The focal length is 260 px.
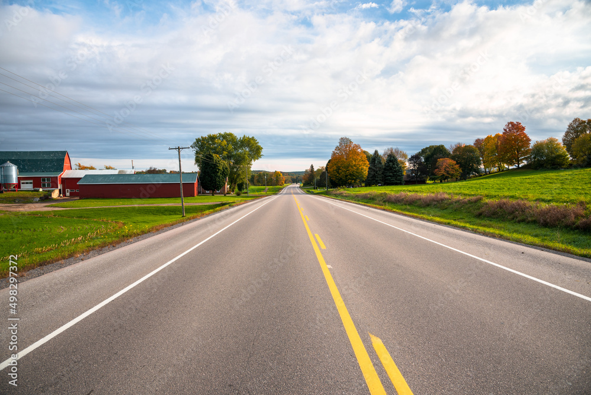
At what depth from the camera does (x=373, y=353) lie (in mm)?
2908

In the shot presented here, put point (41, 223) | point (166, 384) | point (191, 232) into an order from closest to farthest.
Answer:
point (166, 384)
point (191, 232)
point (41, 223)

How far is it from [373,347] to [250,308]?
1.95 metres

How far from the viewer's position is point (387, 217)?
16609 mm

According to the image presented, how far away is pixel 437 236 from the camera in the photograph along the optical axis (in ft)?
33.3

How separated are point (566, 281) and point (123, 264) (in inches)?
396

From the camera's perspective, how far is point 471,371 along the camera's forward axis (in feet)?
8.57

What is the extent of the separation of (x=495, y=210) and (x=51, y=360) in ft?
61.9

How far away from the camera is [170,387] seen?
2.50 m

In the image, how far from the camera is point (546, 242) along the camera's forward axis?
929 cm

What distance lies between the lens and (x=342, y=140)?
69.7m

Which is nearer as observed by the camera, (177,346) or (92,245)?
(177,346)

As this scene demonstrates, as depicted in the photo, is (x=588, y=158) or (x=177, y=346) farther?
(x=588, y=158)

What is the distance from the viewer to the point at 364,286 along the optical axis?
495cm

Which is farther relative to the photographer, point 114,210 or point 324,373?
point 114,210

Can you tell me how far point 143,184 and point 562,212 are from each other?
61578mm

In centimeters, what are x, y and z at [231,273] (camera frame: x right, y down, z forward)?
(-144, 172, 590)

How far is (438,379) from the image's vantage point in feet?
8.28

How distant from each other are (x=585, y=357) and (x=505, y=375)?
1.09 metres

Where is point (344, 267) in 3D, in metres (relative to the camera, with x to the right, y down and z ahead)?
(1.17, 1.66, 6.19)

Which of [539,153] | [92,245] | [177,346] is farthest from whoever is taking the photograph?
[539,153]

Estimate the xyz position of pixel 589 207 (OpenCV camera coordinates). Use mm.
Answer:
(12592, 418, 11172)

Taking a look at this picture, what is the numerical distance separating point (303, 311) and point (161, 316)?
7.02 ft
